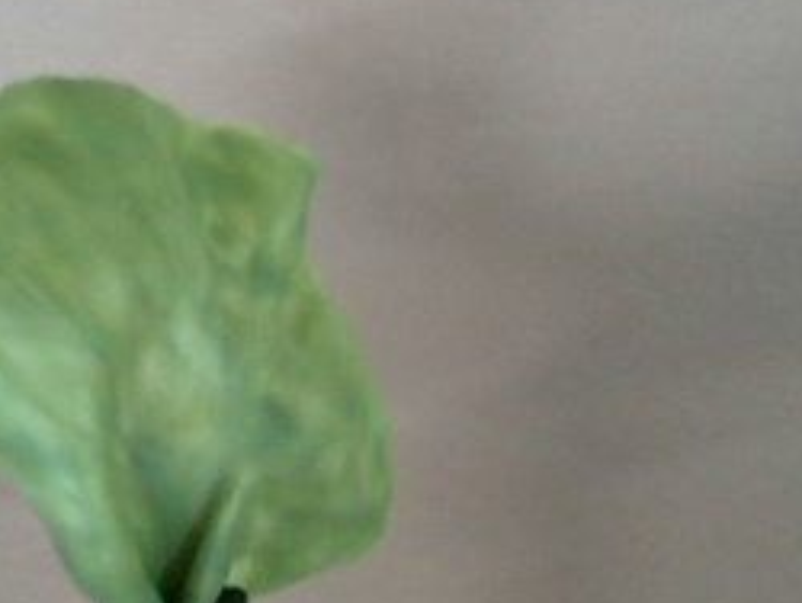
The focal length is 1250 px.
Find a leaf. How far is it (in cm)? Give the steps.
Pixel: (104, 376)
Opposite edges: (6, 473), (301, 151)
Size in pixels = sqrt((301 - 6)^2 + (473 - 151)^2) = 437 px
Real size ≈ 4.8 cm
Depth = focal length * real size / size in pixels = 1250 * 4.8 / 437 = 13.7 cm
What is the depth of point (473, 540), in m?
0.261
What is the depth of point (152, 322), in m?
0.136
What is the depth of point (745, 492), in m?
0.256
